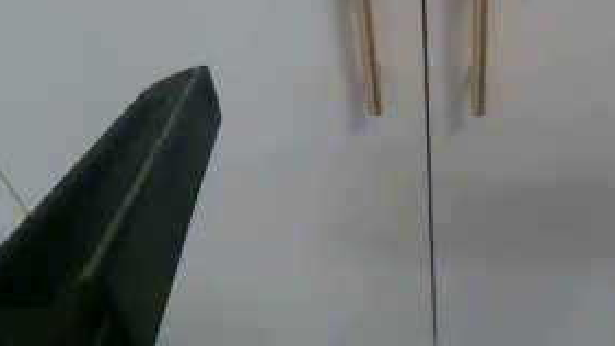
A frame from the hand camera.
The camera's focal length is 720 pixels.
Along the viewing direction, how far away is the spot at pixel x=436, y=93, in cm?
52.4cm.
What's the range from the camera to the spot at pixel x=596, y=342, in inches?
31.0in.
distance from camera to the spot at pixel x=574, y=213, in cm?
61.6cm.
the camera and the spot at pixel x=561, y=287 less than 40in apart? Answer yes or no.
Yes.
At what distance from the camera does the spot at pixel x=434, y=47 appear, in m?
0.492m.
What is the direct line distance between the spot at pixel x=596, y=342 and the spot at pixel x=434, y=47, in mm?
476mm.
